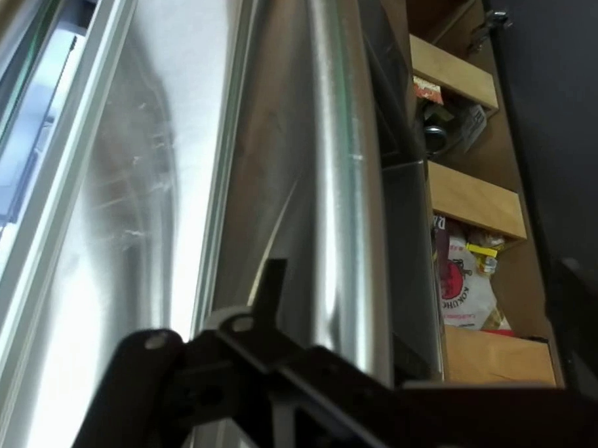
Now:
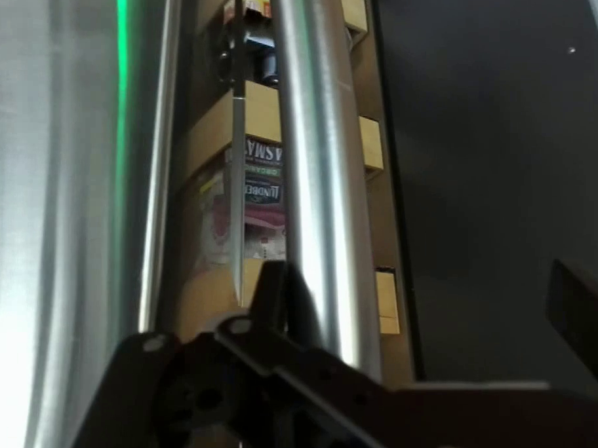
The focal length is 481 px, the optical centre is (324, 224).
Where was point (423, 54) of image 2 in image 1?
[567, 132]
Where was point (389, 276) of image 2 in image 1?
[543, 345]
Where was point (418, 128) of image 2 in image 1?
[565, 201]
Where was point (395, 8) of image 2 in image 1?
[528, 88]
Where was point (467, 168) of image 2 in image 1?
out of view
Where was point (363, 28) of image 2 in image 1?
[494, 105]
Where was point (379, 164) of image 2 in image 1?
[522, 234]
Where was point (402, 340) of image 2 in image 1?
hidden
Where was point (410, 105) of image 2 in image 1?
[554, 179]
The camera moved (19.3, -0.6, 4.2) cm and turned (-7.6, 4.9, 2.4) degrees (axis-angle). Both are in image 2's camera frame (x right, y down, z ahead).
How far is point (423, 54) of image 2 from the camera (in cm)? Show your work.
In image 1: (567, 132)
Lens distortion: small
With the camera's turn undone = (567, 132) rotated by (7.6, -4.9, -2.4) degrees = (520, 59)
Disparity in x = 520 − 423 = 97 px
Pixels from centre = 520 − 324 = 196 px
Depth = (focal length × move right − pixels from centre × move ahead) ÷ disparity = (481 × 19.3 − 196 × 4.2) ÷ 97 = (9283.3 − 823.2) ÷ 97 = 8460.1 ÷ 97 = 87.2 cm
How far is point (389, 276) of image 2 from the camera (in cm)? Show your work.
In image 1: (543, 345)
Lens distortion: small
With the camera's turn undone = (543, 345) rotated by (7.6, -4.9, -2.4) degrees = (494, 268)
Disparity in x = 494 − 389 = 105 px
Pixels from centre = 494 − 324 = 170 px
Depth = (focal length × move right − pixels from centre × move ahead) ÷ disparity = (481 × 19.3 − 170 × 4.2) ÷ 105 = (9283.3 − 714) ÷ 105 = 8569.3 ÷ 105 = 81.6 cm
